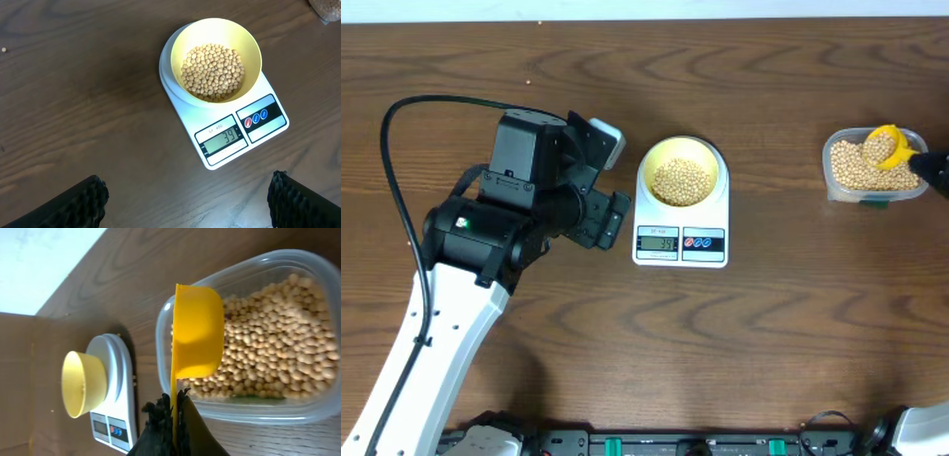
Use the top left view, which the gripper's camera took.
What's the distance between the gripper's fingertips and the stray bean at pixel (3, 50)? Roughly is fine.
Looks like 17 inches.
